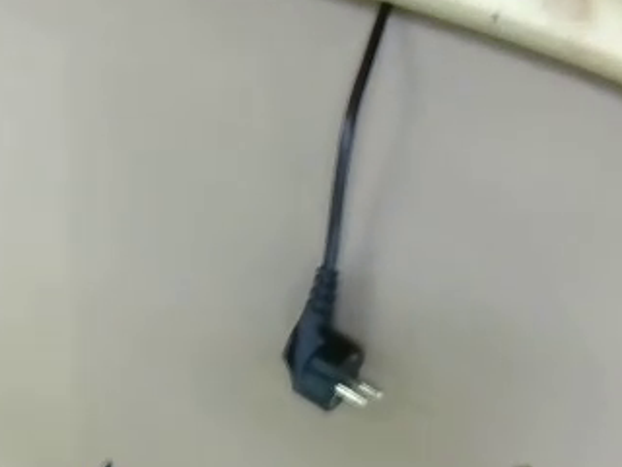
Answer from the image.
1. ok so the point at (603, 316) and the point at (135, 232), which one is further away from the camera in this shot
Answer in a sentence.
Between the point at (603, 316) and the point at (135, 232), the more distant from the lens is the point at (135, 232).
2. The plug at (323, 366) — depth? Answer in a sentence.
The plug at (323, 366) is at a depth of 13.4 inches.
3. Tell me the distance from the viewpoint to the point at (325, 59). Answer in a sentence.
From the lens, the point at (325, 59) is about 14.8 inches away.
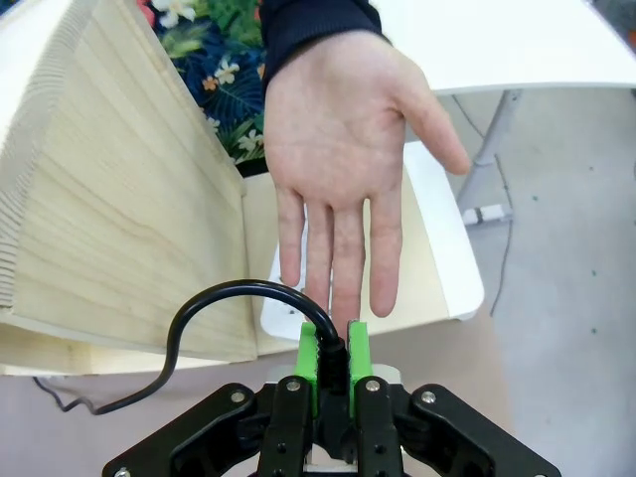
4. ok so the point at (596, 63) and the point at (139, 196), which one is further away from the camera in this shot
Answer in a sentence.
Between the point at (596, 63) and the point at (139, 196), the more distant from the lens is the point at (596, 63).
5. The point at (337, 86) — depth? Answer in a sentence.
The point at (337, 86) is at a depth of 7.1 inches.
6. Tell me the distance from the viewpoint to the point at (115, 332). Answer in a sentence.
From the lens, the point at (115, 332) is about 5.3 inches away.
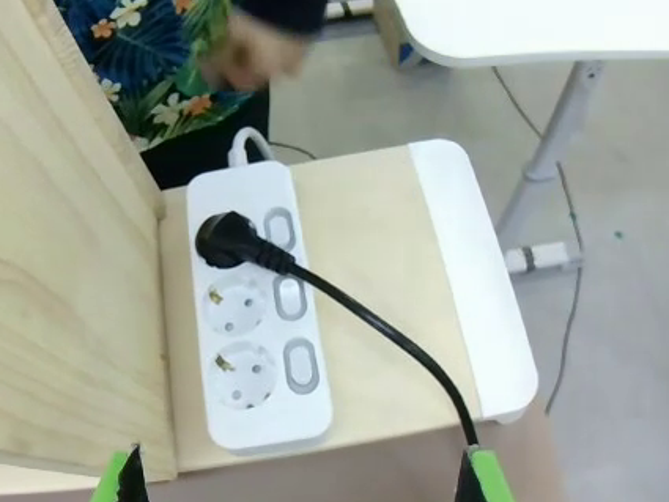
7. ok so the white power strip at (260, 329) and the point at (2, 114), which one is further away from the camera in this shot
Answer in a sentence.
Between the white power strip at (260, 329) and the point at (2, 114), the more distant from the lens is the white power strip at (260, 329).
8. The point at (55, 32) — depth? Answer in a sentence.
The point at (55, 32) is at a depth of 8.9 inches.
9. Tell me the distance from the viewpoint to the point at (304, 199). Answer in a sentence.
From the lens, the point at (304, 199) is about 15.4 inches away.
